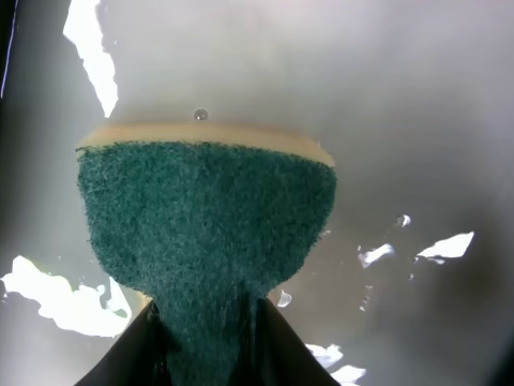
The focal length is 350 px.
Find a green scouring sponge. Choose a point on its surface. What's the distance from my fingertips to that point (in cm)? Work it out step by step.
Where the fingertips would meet: at (207, 317), depth ≈ 9.5 cm
Green scouring sponge: at (209, 193), depth ≈ 7.2 cm
Forward = object depth - fingertip depth = 7.2 - 9.5 = -2.3 cm
Right of the fingertips ≈ 0.1 cm
Down from the fingertips ≈ -3.4 cm
Distance = √(forward² + right² + down²) = √((-2.3)² + 0.1² + (-3.4)²) = 4.1 cm
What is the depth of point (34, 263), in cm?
10.6
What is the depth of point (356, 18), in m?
0.090
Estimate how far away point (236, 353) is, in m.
0.080
